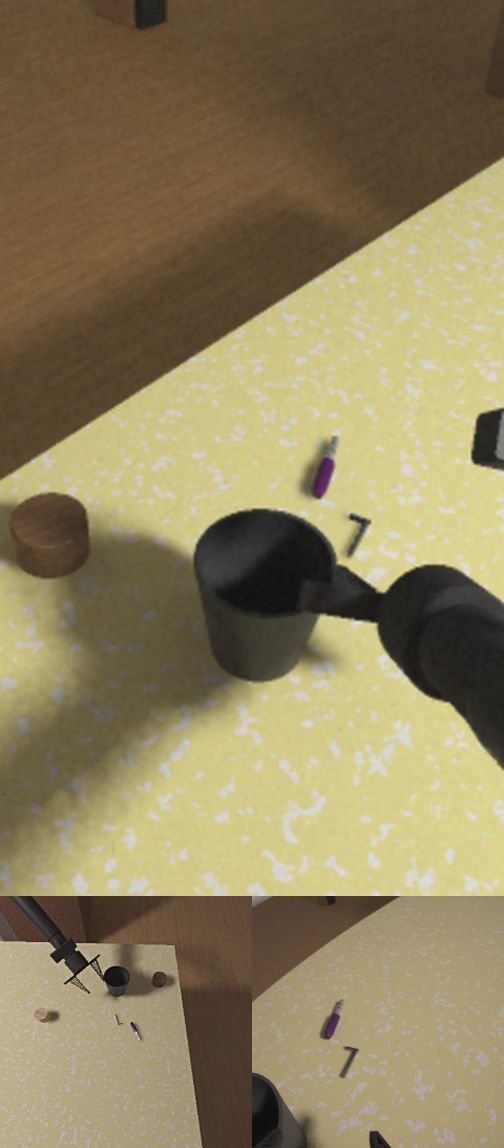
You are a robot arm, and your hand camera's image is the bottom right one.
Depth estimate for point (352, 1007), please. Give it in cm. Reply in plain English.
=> In this image, the depth of point (352, 1007) is roughly 30.3 cm.
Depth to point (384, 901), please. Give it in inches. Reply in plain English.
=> Along the camera's viewing axis, point (384, 901) is 99.1 in out.
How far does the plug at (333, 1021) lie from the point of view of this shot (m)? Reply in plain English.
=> The estimated depth of the plug at (333, 1021) from the camera is 0.275 m.
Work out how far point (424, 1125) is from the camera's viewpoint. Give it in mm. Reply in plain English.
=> The z-distance from the camera to point (424, 1125) is 190 mm.
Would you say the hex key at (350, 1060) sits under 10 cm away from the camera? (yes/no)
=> no
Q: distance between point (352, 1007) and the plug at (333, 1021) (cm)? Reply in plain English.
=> The distance of point (352, 1007) from the plug at (333, 1021) is about 4.0 cm.
